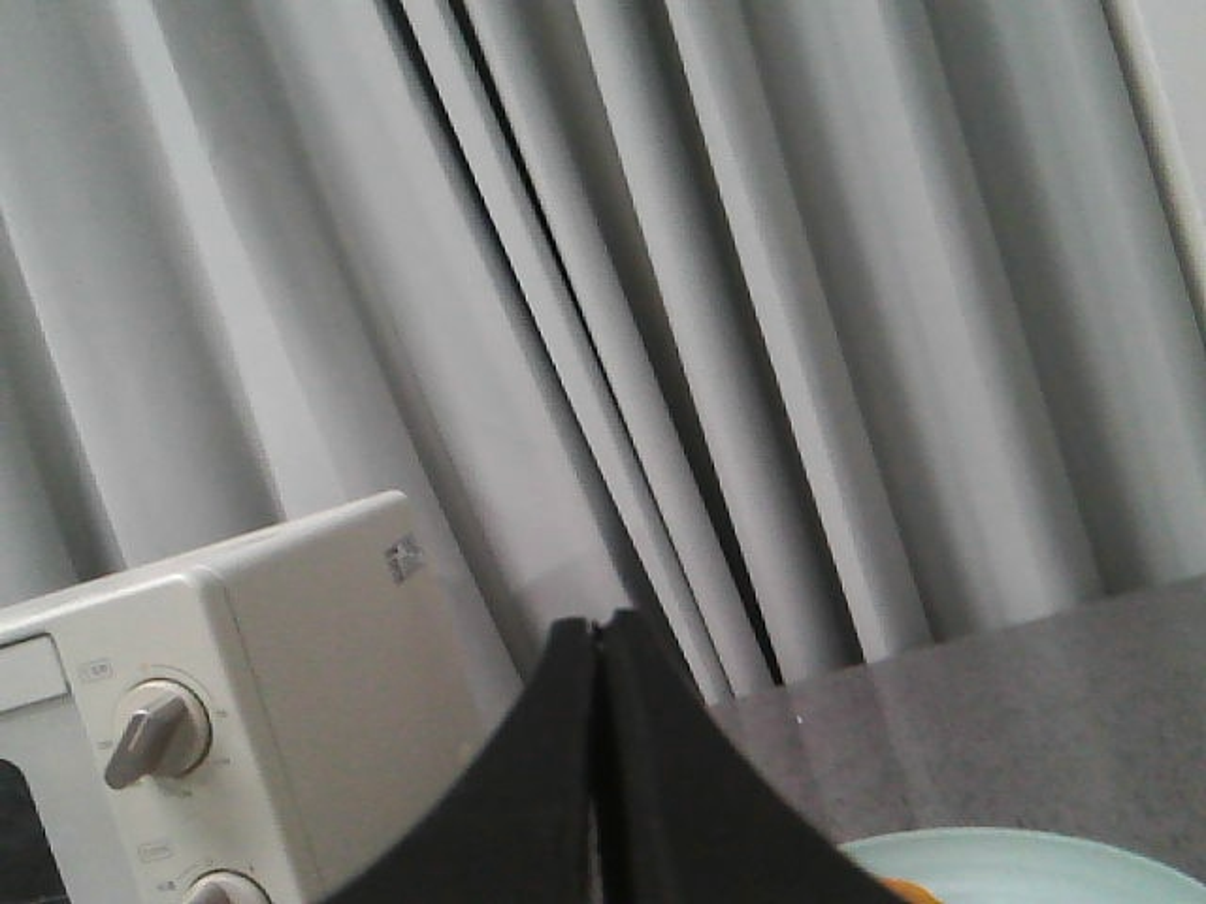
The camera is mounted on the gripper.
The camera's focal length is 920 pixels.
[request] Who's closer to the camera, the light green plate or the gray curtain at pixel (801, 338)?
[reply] The light green plate.
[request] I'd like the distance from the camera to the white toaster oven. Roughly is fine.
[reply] About 13 in.
